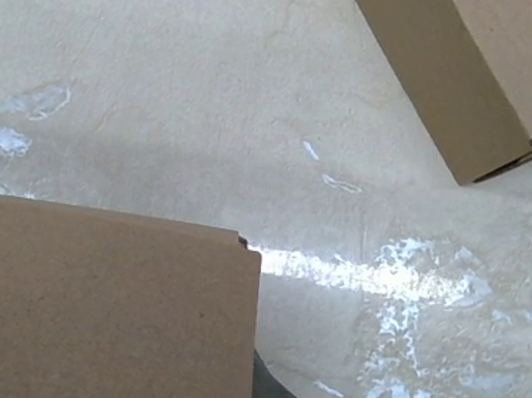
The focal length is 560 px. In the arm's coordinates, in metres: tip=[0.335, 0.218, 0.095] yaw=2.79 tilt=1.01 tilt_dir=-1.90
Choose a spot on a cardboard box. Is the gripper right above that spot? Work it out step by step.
Cardboard box: at (521, 32)
Spot straight below the gripper: (226, 342)
Gap right in the picture: about 0.100 m
Gap up in the picture: about 0.103 m
Picture right, in the arm's axes = (cos(yaw), sin(yaw)) = (cos(2.79), sin(2.79)) = (-0.939, 0.344)
Picture up, in the arm's axes = (-sin(yaw), cos(yaw)) = (-0.344, -0.939)
Move = gap right * picture right + gap up * picture up = 0.100 * (-0.939, 0.344) + 0.103 * (-0.344, -0.939) = (-0.129, -0.062) m
New position = tip + move = (0.335, 0.218) + (-0.129, -0.062) = (0.206, 0.156) m
Distance to move = sqrt((-0.129)^2 + (-0.062)^2) = 0.143 m
Lined up (within 0.02 m)? 0.143 >= 0.02, so no
